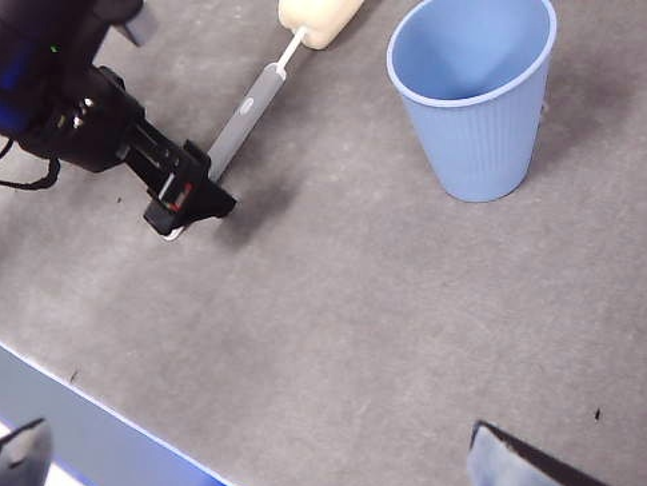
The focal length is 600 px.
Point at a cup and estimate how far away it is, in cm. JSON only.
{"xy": [474, 102], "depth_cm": 28.8}
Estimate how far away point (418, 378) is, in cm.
35.3
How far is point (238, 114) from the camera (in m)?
0.48
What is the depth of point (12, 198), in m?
0.57
